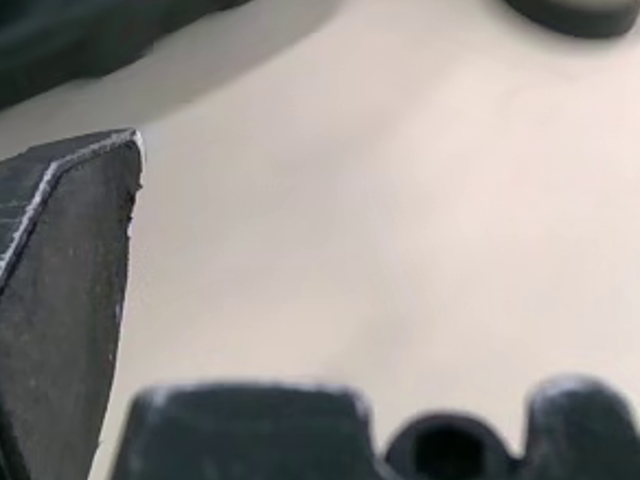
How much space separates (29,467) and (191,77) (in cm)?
15.3

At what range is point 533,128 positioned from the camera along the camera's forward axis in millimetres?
221

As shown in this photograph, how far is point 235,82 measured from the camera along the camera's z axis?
21.1 cm

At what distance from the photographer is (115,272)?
3.70 inches

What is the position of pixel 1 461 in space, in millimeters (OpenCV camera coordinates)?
(-23, 16, 65)

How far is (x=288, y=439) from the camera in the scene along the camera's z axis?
52 mm

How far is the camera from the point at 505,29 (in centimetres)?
24.3

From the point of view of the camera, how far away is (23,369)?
0.220 feet

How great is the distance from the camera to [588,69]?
0.24 meters

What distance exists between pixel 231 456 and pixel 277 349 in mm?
119

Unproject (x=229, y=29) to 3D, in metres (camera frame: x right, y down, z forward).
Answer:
(-0.024, -0.055, 0.222)

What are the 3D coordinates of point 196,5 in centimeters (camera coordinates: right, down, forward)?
(-3.1, -5.8, 21.1)

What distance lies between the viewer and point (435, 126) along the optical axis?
0.21 metres

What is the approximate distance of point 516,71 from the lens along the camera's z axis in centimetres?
23.3

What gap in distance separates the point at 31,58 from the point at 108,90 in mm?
25
